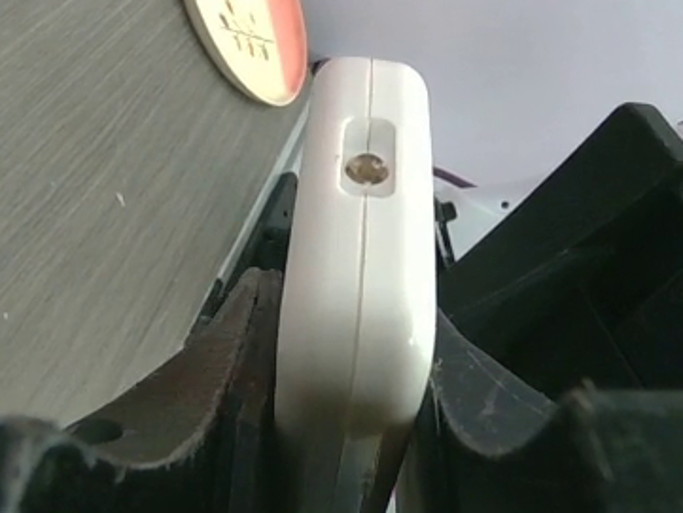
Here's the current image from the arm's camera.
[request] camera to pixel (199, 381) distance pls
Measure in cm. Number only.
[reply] 9.2
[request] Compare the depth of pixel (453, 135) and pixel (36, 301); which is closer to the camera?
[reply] pixel (36, 301)
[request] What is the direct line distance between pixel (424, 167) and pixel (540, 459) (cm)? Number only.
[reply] 6.6
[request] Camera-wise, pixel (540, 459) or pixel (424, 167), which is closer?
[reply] pixel (540, 459)
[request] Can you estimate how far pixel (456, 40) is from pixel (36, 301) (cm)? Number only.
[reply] 53.7
